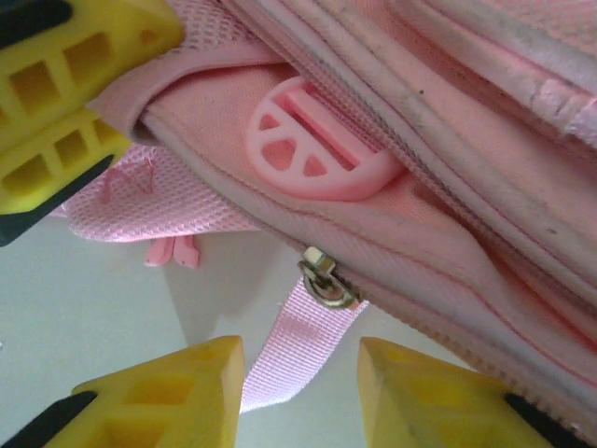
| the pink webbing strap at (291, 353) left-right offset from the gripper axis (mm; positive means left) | +3 |
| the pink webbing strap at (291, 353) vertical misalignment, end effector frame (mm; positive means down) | +24 |
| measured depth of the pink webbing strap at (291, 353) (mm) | 126 |
